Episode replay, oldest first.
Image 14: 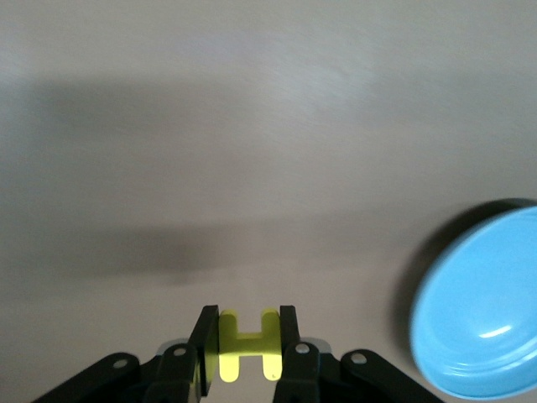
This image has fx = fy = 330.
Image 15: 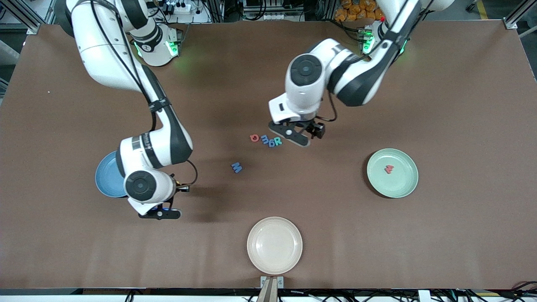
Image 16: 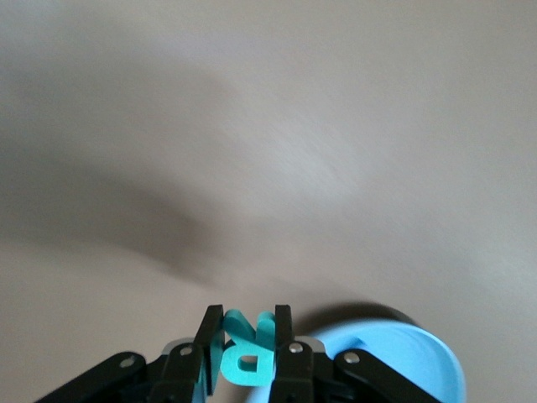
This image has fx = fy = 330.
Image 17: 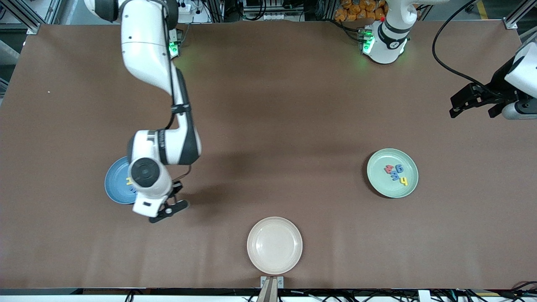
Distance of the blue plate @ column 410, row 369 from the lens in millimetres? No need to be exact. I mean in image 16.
About 291 mm.
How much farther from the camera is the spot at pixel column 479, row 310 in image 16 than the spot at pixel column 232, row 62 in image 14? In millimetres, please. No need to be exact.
91 mm.
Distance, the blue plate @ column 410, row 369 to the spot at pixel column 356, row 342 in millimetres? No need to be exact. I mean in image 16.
About 66 mm.
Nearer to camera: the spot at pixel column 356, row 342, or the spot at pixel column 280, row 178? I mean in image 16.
The spot at pixel column 280, row 178.
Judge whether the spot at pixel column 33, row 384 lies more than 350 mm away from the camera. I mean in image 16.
Nope.
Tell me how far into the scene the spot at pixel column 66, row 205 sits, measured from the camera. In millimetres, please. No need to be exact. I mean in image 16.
About 208 mm.
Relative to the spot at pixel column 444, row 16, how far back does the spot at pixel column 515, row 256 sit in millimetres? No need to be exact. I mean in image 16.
About 66 mm.
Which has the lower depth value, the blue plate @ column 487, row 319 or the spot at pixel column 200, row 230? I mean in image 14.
The spot at pixel column 200, row 230.
